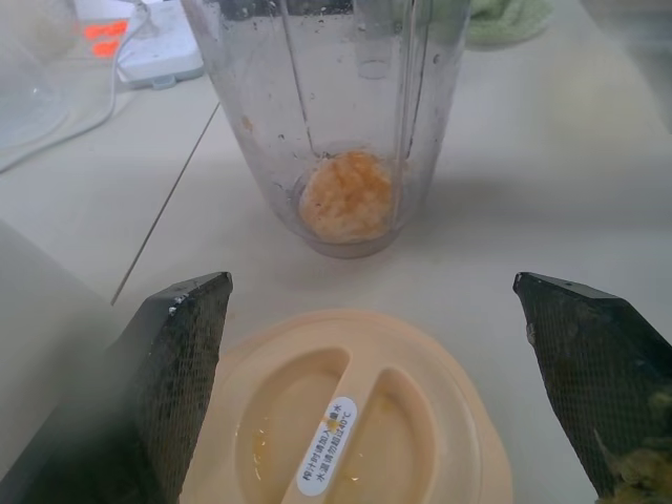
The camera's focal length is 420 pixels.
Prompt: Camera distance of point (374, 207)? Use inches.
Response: About 8.7 inches.

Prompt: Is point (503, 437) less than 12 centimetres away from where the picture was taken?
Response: No.

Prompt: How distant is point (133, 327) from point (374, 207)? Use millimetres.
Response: About 168 millimetres.

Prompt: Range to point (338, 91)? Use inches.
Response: About 6.3 inches.

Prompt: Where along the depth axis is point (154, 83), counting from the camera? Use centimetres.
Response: About 43.0 centimetres.

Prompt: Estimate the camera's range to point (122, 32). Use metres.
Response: About 0.532 metres.

